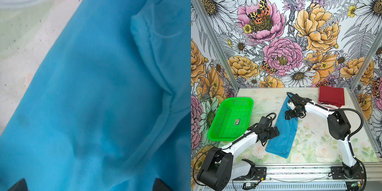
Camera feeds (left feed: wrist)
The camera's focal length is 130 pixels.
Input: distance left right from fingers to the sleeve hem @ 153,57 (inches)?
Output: Looks like 2.0 inches to the right.
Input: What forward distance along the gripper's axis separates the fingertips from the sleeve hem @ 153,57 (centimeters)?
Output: It's 4.4 centimeters.
